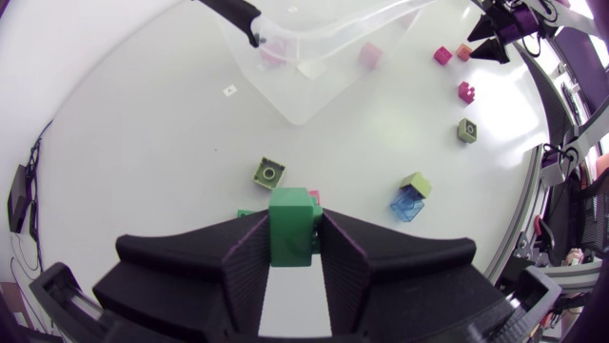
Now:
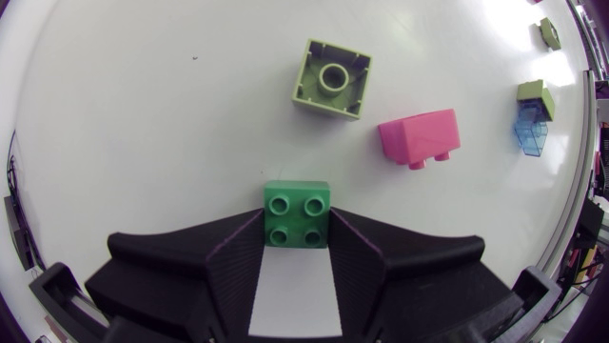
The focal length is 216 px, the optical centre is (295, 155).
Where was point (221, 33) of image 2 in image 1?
[229, 141]
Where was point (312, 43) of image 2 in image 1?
[263, 158]
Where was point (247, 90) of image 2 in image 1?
[236, 172]
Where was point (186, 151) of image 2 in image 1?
[202, 191]
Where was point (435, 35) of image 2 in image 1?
[334, 153]
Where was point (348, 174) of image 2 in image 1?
hidden
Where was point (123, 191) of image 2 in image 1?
[158, 202]
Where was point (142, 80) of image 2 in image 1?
[186, 150]
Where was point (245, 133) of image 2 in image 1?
[231, 190]
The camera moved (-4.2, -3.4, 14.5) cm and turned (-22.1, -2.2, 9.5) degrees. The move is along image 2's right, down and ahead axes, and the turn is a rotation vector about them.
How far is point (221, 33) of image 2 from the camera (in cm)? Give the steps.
In image 1: (229, 141)
Lens distortion: too large to triangulate
Estimated depth: about 11.3 cm
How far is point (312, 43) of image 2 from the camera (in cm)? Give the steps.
In image 1: (263, 158)
Lens distortion: too large to triangulate
Estimated depth: about 9.0 cm
